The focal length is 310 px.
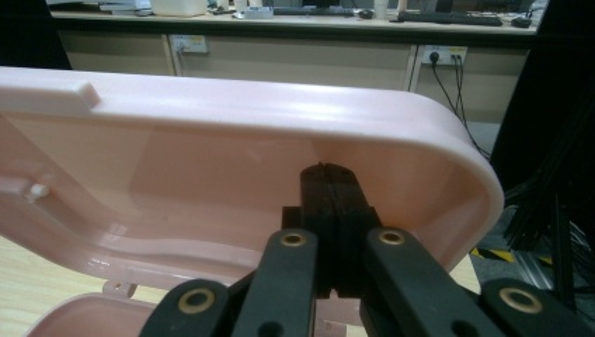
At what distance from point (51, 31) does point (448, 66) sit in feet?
5.514

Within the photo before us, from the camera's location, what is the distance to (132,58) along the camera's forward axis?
5.080 feet

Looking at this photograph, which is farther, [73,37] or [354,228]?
[73,37]

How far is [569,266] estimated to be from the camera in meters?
0.948

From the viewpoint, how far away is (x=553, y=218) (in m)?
1.001

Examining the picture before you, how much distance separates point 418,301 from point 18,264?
510mm

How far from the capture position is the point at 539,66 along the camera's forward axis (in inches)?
37.77

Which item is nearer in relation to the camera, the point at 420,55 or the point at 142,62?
the point at 420,55

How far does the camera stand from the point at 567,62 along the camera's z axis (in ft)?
3.002

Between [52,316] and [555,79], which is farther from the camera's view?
[555,79]

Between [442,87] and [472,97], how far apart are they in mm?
126

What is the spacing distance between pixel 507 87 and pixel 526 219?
530mm

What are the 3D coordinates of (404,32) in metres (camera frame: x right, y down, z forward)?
(0.389, -0.490, 1.086)

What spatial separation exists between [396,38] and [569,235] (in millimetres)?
870

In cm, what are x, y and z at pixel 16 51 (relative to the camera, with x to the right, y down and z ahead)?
(-109.3, -46.1, 117.9)

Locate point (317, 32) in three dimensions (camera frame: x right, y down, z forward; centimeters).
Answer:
(8.3, -52.8, 117.3)

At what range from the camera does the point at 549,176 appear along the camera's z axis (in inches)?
38.48

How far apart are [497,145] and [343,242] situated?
4.262 ft

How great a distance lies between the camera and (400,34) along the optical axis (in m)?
1.095

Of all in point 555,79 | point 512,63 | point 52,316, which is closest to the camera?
point 52,316

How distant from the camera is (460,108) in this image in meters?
1.324

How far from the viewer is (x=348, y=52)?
1402mm

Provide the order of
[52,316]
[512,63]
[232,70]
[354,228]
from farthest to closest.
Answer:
[232,70], [512,63], [52,316], [354,228]
